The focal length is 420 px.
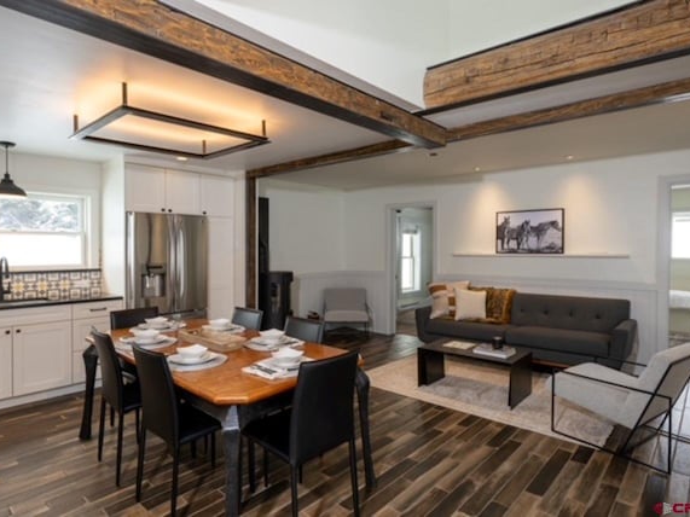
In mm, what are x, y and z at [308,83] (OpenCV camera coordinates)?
(-209, -1001, 2416)

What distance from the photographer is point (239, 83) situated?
7.19 ft

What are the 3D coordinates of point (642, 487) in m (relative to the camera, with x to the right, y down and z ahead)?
(1.77, 1.37, 2.55)

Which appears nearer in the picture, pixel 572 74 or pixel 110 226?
pixel 572 74

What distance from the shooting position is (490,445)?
3.11 metres

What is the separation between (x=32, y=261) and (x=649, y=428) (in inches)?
234

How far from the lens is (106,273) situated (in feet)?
15.5

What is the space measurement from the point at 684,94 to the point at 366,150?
2385mm

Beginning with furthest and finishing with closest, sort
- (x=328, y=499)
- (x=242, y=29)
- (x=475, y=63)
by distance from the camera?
(x=475, y=63) > (x=328, y=499) > (x=242, y=29)

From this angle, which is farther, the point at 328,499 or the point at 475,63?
the point at 475,63

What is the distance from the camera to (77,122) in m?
3.17

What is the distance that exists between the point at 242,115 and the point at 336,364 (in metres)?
2.04

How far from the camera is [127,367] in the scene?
3.07 m

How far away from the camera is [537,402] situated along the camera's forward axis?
12.8 feet

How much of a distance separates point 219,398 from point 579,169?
5133 millimetres

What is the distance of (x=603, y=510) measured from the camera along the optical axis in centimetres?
234

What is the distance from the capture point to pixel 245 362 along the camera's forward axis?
2.46 m

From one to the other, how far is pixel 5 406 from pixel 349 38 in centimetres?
425

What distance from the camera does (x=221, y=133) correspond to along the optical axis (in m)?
2.90

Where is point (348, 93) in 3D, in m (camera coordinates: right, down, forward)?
(0.02, -1.05, 2.68)

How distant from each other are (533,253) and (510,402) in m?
2.51

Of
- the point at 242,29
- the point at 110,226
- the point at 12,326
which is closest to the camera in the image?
the point at 242,29

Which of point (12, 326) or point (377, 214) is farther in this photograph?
point (377, 214)
